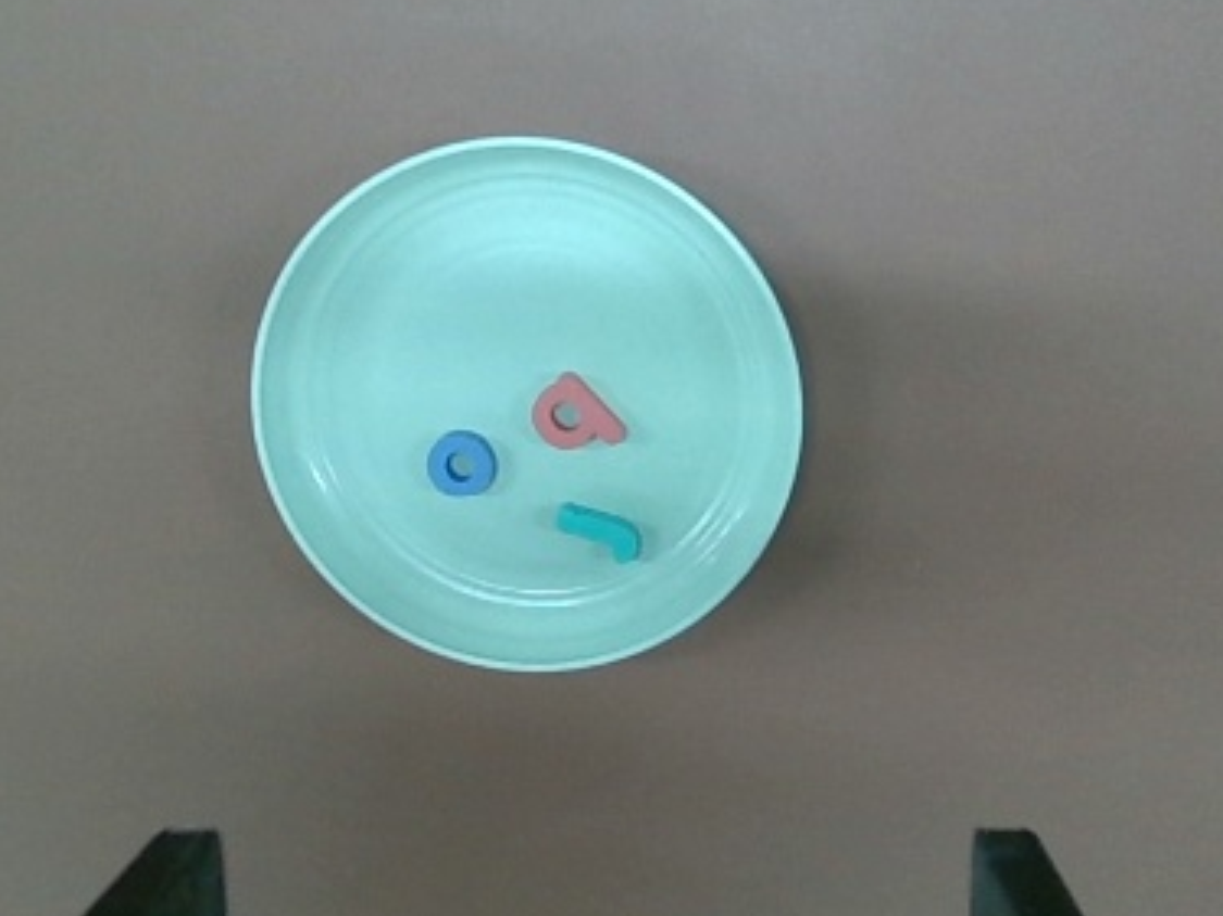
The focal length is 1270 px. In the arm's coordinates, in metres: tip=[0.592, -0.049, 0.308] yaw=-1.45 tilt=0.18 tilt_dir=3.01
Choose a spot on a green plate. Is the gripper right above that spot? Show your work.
Green plate: pixel (500, 265)
Going straight down, the gripper lands at: (690, 329)
Offset right in the image: about -0.070 m
Offset up in the image: about 0.025 m
Image right, in the arm's axes = (cos(yaw), sin(yaw)) = (cos(-1.45), sin(-1.45)) = (0.121, -0.993)
Image up, in the arm's axes = (-sin(yaw), cos(yaw)) = (0.993, 0.121)
Move = offset right * image right + offset up * image up = -0.070 * (0.121, -0.993) + 0.025 * (0.993, 0.121) = (0.016, 0.073) m
Target = tip + move = (0.592, -0.049) + (0.016, 0.073) = (0.608, 0.024) m
Distance to move = sqrt(0.016^2 + 0.073^2) = 0.075 m
Lined up (within 0.02 m)? 0.075 >= 0.02, so no
